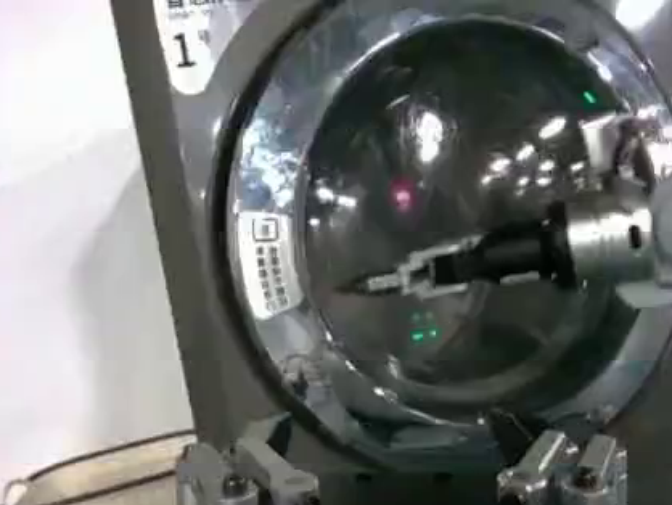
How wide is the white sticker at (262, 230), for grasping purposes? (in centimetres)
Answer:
5.3 centimetres
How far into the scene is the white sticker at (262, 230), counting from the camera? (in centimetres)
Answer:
54.4 centimetres
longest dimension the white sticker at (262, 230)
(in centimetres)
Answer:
10.5 centimetres
